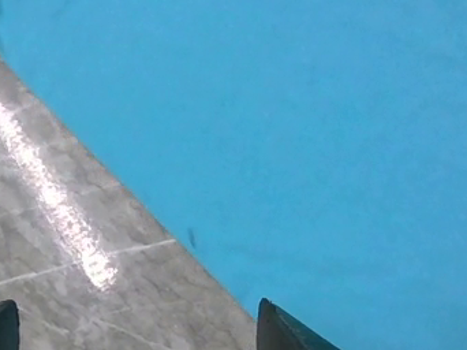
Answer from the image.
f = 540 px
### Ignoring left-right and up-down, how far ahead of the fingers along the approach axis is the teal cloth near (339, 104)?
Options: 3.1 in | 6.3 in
6.3 in

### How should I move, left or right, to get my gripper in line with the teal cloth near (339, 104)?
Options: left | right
right

